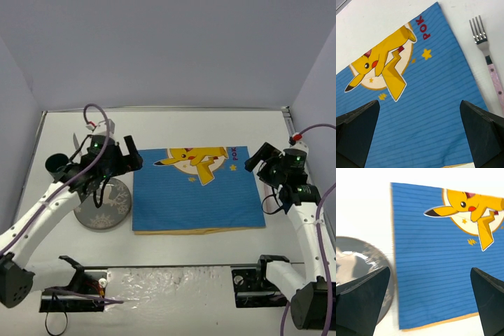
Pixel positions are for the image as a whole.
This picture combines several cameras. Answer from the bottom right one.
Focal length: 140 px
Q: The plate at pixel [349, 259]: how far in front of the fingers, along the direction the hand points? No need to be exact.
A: The plate at pixel [349, 259]: 9 centimetres.
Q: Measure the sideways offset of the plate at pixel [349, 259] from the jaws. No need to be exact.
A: Approximately 18 centimetres left.
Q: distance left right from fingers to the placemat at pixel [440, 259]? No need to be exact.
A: Something like 2 centimetres right.
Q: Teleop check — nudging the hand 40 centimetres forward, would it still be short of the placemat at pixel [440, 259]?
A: No
